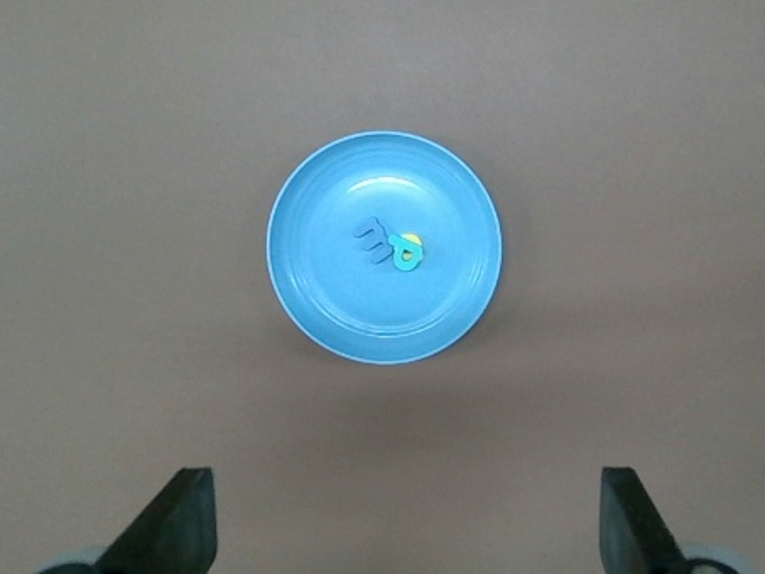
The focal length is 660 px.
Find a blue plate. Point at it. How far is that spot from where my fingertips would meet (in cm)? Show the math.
Where the fingertips would meet: at (410, 482), depth ≈ 16.4 cm
Blue plate: at (313, 313), depth ≈ 56.1 cm
Forward = object depth − fingertip depth = 56.1 − 16.4 = 39.7 cm
Right of the fingertips ≈ -10.8 cm
Down from the fingertips ≈ 0.5 cm
Distance = √(forward² + right² + down²) = √(39.7² + (-10.8)² + 0.5²) = 41.1 cm
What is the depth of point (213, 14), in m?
0.551
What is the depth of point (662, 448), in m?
0.597
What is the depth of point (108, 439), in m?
0.583
